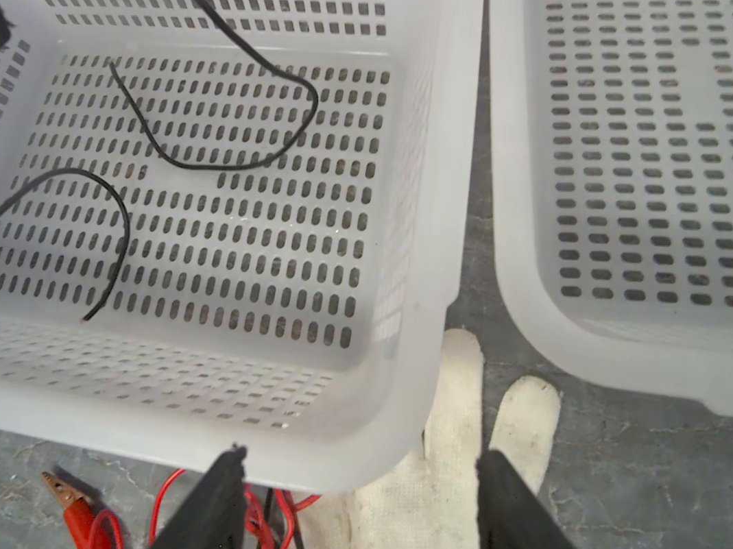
Q1. Which direction along each gripper axis, and how far, to get the fingertips on the white cotton glove?
A1. right: 16 mm, then down: 134 mm, then forward: 65 mm

